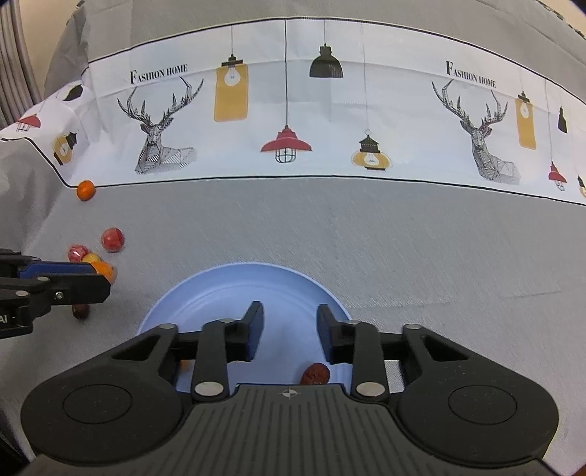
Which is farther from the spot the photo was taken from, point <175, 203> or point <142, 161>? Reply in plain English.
Point <142, 161>.
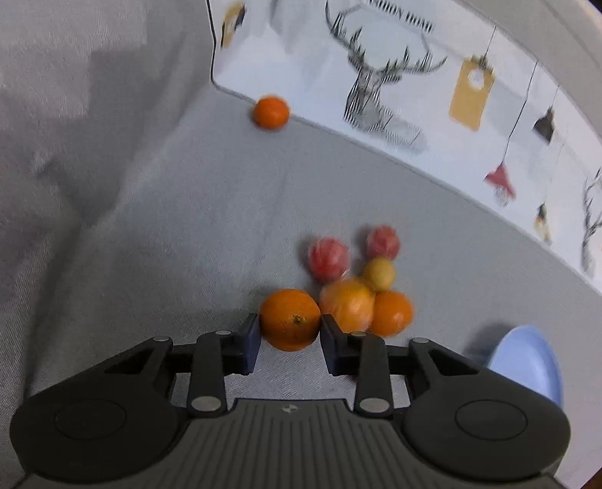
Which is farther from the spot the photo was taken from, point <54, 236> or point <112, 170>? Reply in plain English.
Point <112, 170>.
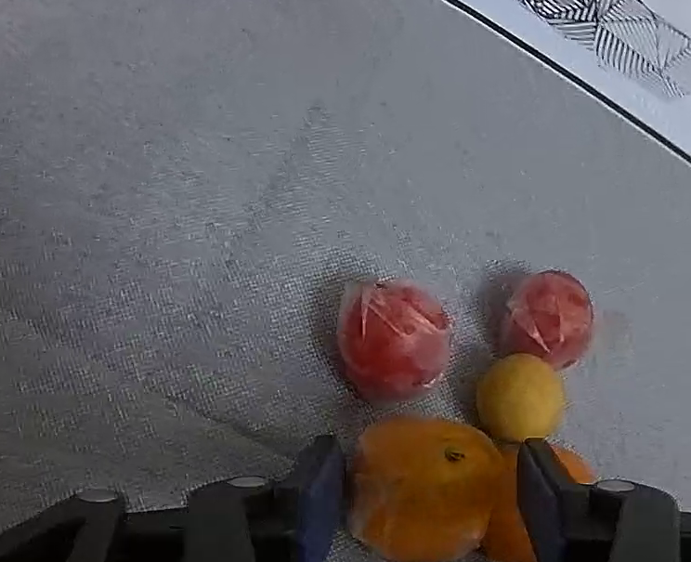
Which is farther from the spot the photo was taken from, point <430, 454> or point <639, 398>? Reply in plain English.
Point <639, 398>.
